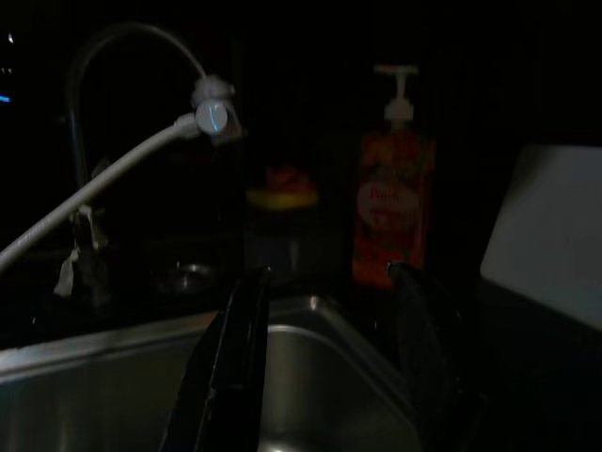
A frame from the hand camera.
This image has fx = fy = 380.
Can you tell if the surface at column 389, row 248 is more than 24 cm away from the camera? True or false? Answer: true
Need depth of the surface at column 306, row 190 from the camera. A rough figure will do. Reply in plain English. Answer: The surface at column 306, row 190 sits 49 cm from the camera.
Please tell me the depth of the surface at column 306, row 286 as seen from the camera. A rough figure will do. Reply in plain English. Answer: The range from the camera to the surface at column 306, row 286 is 52 cm.
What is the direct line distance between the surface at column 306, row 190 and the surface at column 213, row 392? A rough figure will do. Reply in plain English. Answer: A string stretched from the surface at column 306, row 190 to the surface at column 213, row 392 would measure 44 cm.
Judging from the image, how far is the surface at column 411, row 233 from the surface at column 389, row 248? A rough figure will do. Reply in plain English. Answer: Measured in 3D, the distance from the surface at column 411, row 233 to the surface at column 389, row 248 is 3 cm.
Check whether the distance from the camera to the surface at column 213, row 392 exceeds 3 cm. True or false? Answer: true
